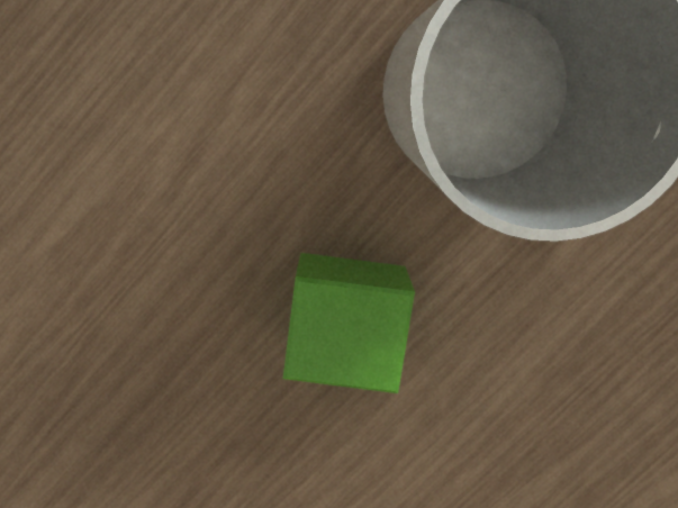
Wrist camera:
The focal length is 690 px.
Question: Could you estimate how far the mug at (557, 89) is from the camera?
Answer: Around 273 millimeters.

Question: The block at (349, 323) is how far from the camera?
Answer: Around 257 millimeters.

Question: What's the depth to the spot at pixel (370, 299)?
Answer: Around 255 millimeters.

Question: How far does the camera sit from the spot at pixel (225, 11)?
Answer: Around 269 millimeters.

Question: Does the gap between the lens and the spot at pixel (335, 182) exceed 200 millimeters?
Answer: Yes.

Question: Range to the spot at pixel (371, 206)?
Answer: Around 288 millimeters.

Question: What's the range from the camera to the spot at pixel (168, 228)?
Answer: Around 290 millimeters.

